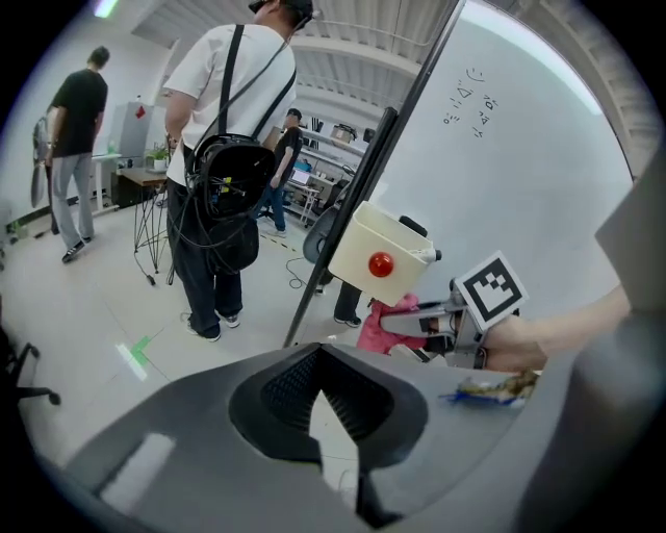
The direct distance between the cloth near (373, 334) and point (423, 158) works out to 11.9 inches.
From the viewpoint of this photo, the cloth near (373, 334) is 9.9 inches away.
The additional distance from the camera to point (395, 224), beyond the box near (391, 250), is 1.5 inches.
Out of point (423, 158) and point (355, 122), closest to the camera is point (423, 158).
From the viewpoint of this photo, point (458, 219) is 8.7 inches away.
The distance from the camera to point (267, 319) is 41.8 inches.
Looking through the camera, point (273, 280) is about 55.1 inches away.
The distance from the camera to point (364, 202) comes out to 8.2 inches.
